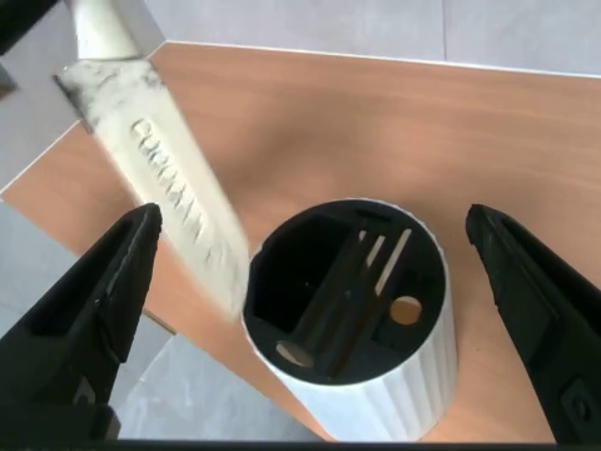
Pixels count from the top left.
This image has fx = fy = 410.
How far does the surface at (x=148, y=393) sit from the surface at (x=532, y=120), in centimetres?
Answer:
142.9 cm
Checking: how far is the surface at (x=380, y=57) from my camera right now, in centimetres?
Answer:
81.3 cm
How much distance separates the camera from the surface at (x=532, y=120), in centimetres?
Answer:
59.8 cm
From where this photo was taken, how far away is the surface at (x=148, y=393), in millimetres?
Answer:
1442 mm
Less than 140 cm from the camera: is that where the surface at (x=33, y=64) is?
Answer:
yep
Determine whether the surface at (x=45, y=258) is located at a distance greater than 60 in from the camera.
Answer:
nope
